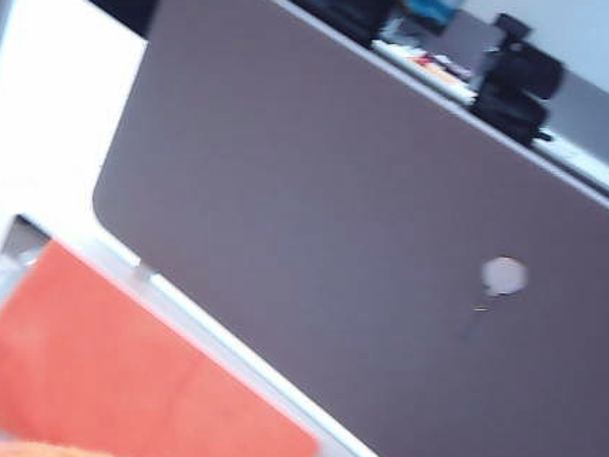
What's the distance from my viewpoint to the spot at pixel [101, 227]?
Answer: I'd say 73.5 cm.
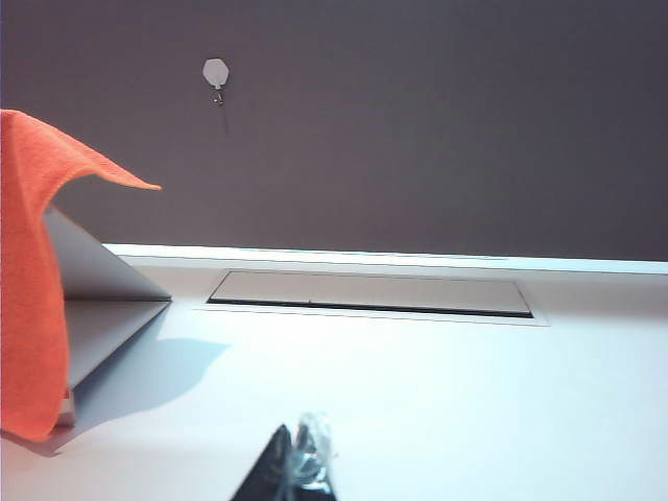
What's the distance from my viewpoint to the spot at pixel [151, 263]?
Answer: I'd say 66.4 cm.
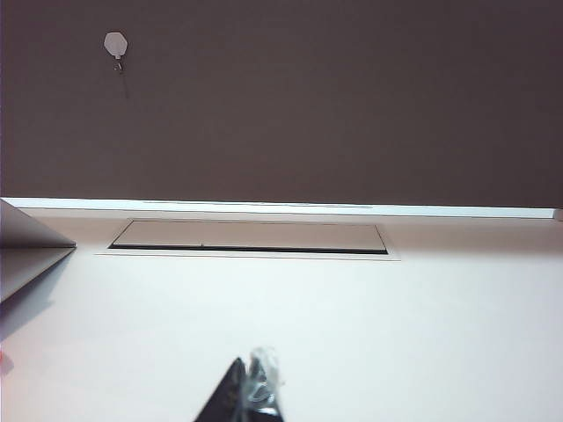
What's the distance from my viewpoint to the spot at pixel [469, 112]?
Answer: I'd say 58.1 cm.
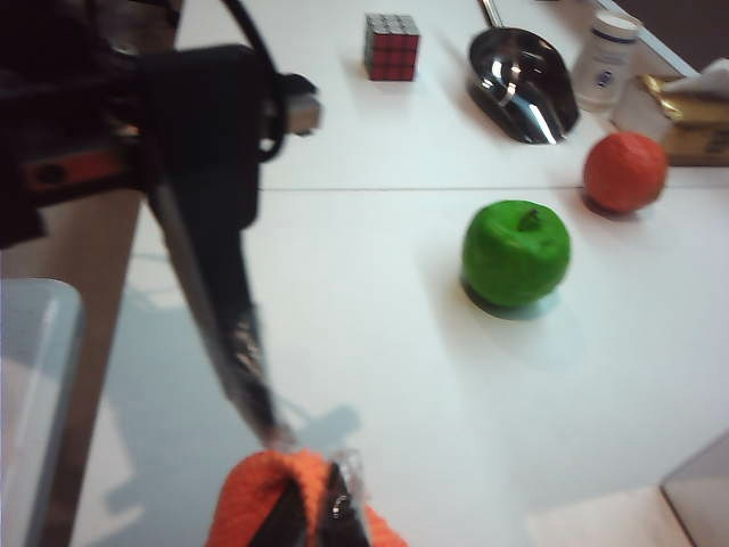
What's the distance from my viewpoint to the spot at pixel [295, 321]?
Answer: I'd say 37.9 cm.
